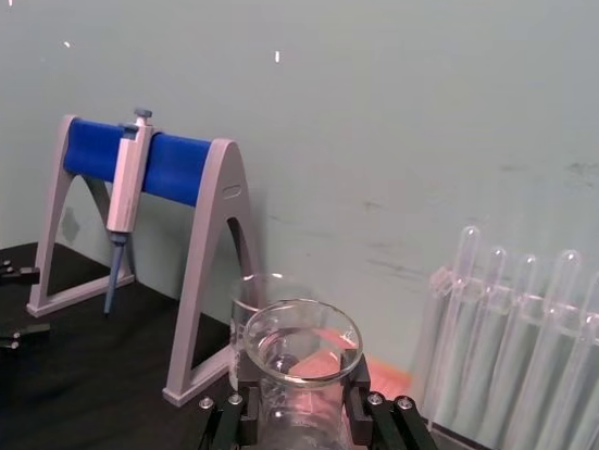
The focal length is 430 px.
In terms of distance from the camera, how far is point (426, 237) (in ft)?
1.381

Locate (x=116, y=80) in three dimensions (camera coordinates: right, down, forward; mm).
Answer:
(-275, -217, 633)

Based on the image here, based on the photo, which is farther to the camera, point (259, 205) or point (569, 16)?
point (259, 205)

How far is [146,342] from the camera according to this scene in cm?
54.3

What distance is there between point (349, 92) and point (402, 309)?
22.9cm

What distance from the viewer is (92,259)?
0.781 metres

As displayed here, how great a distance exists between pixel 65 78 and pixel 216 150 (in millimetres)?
460

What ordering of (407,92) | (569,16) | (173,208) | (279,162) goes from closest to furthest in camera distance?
(569,16), (407,92), (279,162), (173,208)

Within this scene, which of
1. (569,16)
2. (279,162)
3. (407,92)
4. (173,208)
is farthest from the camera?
(173,208)

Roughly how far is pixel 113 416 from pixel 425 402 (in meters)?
0.320

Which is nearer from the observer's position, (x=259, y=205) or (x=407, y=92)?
(x=407, y=92)

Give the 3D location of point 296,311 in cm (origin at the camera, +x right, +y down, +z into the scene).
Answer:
(-0.1, 3.3, 16.3)

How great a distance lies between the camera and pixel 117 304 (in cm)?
62.6

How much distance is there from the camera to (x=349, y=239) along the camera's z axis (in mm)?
469

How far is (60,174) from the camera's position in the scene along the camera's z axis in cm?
55.7

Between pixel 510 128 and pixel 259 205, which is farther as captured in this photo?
pixel 259 205

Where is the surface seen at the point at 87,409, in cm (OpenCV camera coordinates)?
(-21.6, 18.8, 42.2)

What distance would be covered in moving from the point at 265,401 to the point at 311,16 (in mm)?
402

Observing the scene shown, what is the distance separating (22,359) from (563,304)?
56.3 cm

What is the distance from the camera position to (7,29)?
0.779 m

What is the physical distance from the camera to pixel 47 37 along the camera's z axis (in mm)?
712

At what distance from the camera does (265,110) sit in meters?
0.494

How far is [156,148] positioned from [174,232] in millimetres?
195
